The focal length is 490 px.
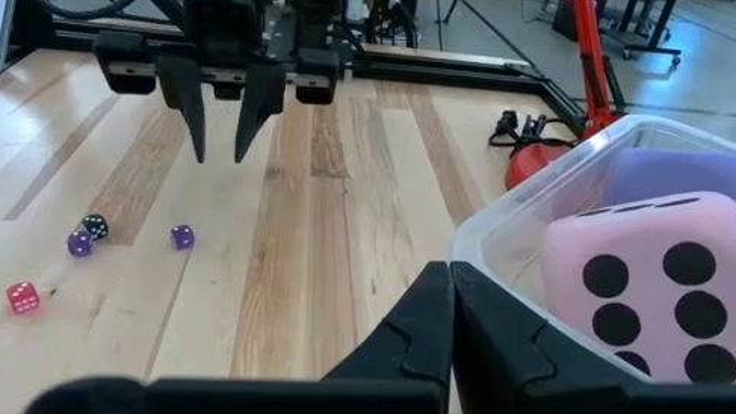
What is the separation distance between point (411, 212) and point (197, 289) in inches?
7.89

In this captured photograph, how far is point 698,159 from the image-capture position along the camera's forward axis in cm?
25.1

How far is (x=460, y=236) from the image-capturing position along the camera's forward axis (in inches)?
7.58

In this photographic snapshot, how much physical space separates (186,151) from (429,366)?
48.8 cm

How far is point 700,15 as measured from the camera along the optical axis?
5210 millimetres

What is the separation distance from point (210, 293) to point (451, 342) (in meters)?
0.309

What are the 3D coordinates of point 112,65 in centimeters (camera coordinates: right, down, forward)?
(-19.7, -10.9, 39.1)

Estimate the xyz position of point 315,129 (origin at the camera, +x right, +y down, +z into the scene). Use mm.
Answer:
(-60, -91, 579)

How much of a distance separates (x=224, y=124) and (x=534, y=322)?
0.535 meters

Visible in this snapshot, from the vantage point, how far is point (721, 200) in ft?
0.591

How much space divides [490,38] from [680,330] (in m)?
4.064

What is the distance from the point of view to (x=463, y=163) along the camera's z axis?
0.550m

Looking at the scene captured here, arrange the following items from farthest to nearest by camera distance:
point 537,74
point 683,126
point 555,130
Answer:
point 537,74 → point 555,130 → point 683,126

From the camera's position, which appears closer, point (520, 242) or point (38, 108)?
point (520, 242)

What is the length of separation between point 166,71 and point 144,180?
0.123 meters

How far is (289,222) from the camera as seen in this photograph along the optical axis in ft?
1.411

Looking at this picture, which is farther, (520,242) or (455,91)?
(455,91)

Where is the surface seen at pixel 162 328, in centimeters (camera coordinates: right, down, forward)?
(-13.1, 7.8, 32.5)

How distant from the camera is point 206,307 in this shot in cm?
34.3

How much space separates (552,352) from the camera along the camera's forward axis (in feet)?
0.209

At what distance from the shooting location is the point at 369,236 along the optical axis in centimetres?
42.6

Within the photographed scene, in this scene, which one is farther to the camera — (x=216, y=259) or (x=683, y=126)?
(x=216, y=259)

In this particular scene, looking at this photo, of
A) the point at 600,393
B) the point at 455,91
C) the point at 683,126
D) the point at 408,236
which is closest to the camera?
the point at 600,393
